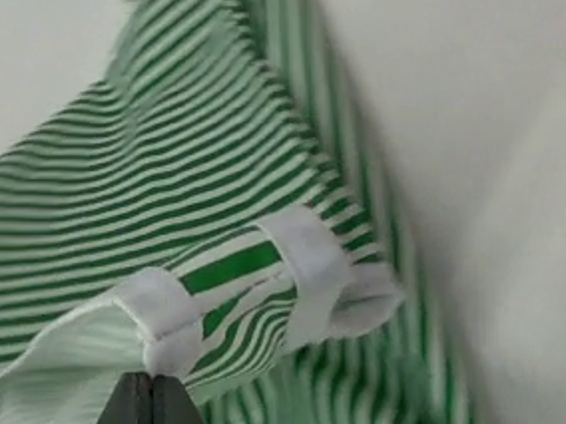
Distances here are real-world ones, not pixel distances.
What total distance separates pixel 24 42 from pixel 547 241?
0.371 m

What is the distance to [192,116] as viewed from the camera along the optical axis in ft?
1.370

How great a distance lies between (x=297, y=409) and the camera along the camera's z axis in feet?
1.098

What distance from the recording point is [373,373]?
0.323m

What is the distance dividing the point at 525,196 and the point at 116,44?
0.259 m

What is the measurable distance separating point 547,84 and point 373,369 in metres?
0.133

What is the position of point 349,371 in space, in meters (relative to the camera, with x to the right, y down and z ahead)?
(0.027, 0.066, 0.327)

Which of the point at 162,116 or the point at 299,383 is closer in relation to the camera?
the point at 299,383

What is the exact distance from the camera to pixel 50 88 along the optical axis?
0.503 meters

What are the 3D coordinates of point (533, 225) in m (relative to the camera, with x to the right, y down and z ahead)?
(0.096, 0.006, 0.323)

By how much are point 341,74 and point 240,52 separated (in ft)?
0.188

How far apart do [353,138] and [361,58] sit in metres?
0.042

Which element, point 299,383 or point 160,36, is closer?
point 299,383

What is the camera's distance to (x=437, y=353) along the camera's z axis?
0.313 meters

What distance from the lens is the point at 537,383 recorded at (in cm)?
30.7

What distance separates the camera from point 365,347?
328 mm

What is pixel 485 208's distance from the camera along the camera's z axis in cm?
33.4

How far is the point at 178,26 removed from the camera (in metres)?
0.439

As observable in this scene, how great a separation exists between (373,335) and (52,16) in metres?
0.325

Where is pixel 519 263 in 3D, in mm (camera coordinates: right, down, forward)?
(91, 21, 322)
